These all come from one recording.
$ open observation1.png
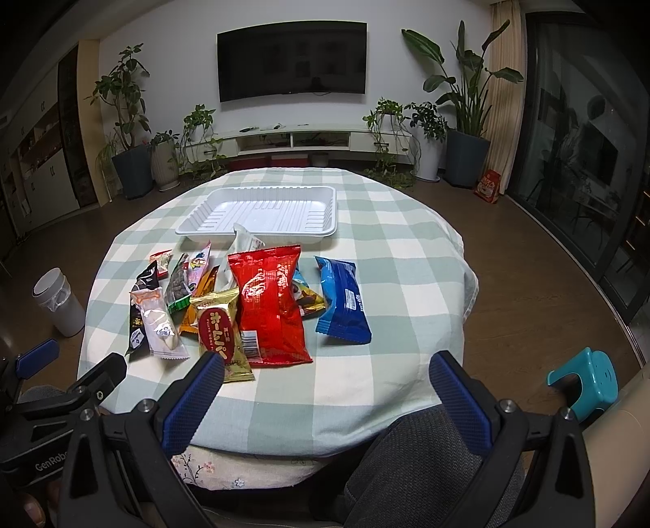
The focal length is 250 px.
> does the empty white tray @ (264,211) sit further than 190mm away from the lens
Yep
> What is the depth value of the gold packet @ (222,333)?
The gold packet @ (222,333) lies at roughly 203mm from the camera.
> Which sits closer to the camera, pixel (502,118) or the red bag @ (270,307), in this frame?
From the camera's viewpoint, the closer of pixel (502,118) and the red bag @ (270,307) is the red bag @ (270,307).
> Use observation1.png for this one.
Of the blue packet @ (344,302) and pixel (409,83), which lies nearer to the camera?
Comparing the blue packet @ (344,302) and pixel (409,83), the smaller distance from the camera belongs to the blue packet @ (344,302).
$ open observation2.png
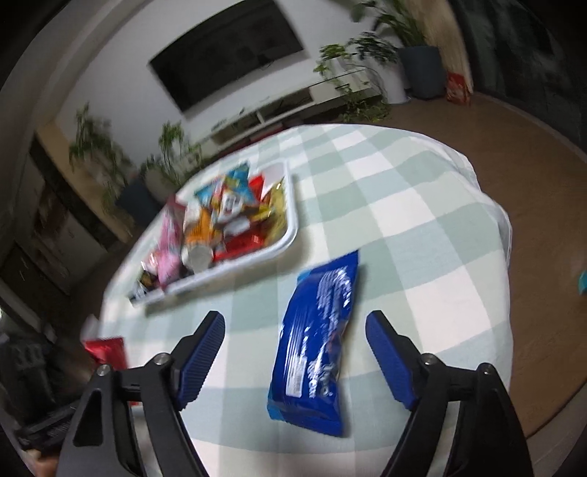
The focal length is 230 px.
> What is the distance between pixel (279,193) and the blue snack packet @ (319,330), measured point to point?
A straight line from pixel (279,193) to the blue snack packet @ (319,330) would be 178mm long.
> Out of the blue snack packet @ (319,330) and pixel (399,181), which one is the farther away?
Of the blue snack packet @ (319,330) and pixel (399,181), the camera is farther from pixel (399,181).
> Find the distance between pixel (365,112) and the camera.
Pixel (365,112) is at a depth of 1512mm.
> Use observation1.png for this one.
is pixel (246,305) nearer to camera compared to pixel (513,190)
Yep
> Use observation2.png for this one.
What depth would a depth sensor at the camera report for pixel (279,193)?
The z-distance from the camera to pixel (279,193) is 261mm.
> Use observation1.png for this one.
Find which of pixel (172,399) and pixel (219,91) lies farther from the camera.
Of pixel (172,399) and pixel (219,91), the one with the larger depth is pixel (219,91).
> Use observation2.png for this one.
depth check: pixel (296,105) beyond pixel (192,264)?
Yep
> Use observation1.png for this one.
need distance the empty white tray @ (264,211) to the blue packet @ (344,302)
From the empty white tray @ (264,211) to the blue packet @ (344,302) it is 305mm.
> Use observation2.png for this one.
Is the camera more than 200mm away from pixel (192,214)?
Yep
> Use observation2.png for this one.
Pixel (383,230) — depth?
Seen from the camera, pixel (383,230) lies at a depth of 192mm.
